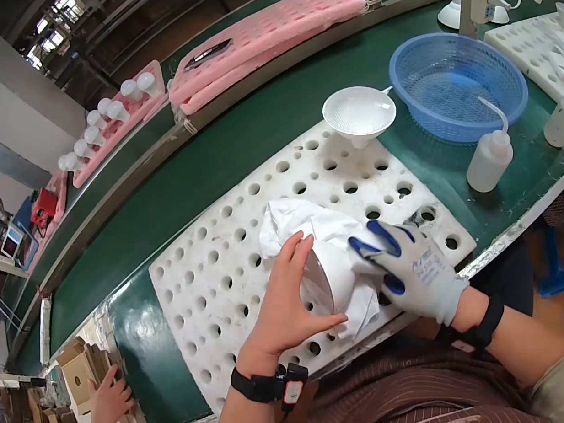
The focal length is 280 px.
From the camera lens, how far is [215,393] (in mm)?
424

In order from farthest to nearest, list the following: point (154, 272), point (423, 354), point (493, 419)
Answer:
point (154, 272)
point (423, 354)
point (493, 419)

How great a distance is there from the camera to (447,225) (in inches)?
15.18

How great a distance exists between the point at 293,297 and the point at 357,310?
0.103m

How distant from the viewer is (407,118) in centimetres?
51.6

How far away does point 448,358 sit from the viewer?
359mm

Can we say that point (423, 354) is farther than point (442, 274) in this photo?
Yes

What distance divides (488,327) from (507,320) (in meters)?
0.028

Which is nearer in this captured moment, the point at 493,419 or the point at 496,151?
the point at 493,419

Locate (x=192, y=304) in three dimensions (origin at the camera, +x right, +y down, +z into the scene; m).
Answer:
(-0.177, 0.175, 0.503)

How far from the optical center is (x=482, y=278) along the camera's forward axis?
0.388 meters

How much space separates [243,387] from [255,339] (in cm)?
6.6

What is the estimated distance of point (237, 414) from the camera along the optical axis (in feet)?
0.939

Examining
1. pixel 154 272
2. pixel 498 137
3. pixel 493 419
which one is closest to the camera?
pixel 493 419

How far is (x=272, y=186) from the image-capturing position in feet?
1.730

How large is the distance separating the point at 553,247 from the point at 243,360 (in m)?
1.130

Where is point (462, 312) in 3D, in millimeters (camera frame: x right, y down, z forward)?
(218, 123, 275)

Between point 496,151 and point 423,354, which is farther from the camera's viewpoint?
point 423,354

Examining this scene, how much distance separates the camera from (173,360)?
51.9cm

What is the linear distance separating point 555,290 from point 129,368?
1491 millimetres

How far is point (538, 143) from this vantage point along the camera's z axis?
15.50 inches

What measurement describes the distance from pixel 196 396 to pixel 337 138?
1.964ft

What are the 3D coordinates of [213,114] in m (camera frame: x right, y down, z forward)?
(-0.185, -0.254, 0.693)
